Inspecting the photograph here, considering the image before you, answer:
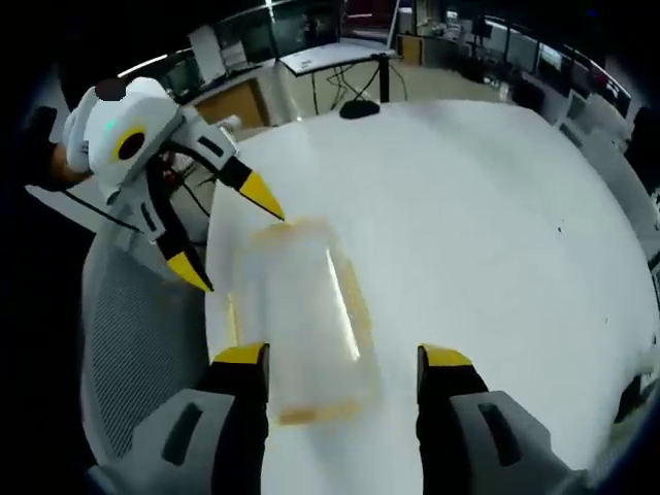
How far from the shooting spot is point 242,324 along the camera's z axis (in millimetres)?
237

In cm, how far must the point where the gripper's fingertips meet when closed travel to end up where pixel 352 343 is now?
9.5

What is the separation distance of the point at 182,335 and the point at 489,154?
631 millimetres

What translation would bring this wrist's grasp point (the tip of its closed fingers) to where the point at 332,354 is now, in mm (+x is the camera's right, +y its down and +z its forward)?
(-18, 52, 82)

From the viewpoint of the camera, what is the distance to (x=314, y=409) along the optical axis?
180 millimetres

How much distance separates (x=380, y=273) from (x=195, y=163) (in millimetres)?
806

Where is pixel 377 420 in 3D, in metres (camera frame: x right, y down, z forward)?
(0.039, 0.169, 0.167)

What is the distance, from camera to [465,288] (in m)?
0.223

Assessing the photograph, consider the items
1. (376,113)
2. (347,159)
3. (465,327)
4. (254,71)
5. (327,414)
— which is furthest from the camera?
(254,71)

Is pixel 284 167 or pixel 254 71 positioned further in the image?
pixel 254 71

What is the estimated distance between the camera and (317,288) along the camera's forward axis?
250 mm

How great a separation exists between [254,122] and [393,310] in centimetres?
196.0

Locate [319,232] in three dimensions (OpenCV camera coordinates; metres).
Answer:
(-0.026, -0.024, 0.288)

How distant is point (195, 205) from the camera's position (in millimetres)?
566

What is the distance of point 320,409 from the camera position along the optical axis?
0.590ft

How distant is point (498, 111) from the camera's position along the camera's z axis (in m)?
0.464

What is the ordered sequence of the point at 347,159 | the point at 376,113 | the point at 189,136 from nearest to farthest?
the point at 189,136, the point at 347,159, the point at 376,113

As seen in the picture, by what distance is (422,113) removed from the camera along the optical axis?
0.441 metres

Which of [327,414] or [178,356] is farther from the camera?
[178,356]

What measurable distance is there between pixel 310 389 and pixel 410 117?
560mm

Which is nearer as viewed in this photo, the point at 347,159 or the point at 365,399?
the point at 365,399

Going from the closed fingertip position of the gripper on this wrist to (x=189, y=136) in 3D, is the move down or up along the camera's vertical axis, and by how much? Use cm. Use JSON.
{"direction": "up", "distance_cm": 14.6}

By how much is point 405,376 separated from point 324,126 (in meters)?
0.495

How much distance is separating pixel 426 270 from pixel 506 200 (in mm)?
210

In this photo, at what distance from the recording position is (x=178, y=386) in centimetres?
18.0

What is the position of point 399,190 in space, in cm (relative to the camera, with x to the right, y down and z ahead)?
(9.1, -9.1, 30.9)

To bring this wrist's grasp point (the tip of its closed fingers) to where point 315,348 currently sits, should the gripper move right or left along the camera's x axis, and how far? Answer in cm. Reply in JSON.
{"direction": "left", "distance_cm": 3.6}
